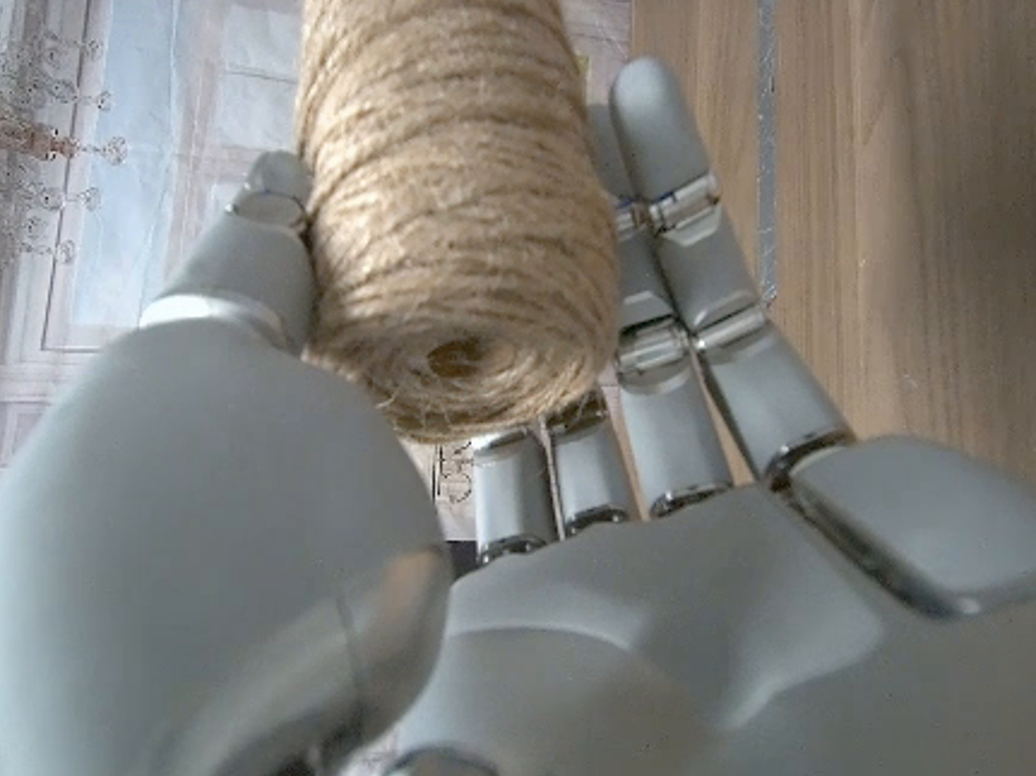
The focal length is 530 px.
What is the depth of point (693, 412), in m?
0.108
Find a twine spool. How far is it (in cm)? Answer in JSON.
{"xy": [462, 219], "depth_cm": 8.3}
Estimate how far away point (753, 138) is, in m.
0.382
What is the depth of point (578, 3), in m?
0.656
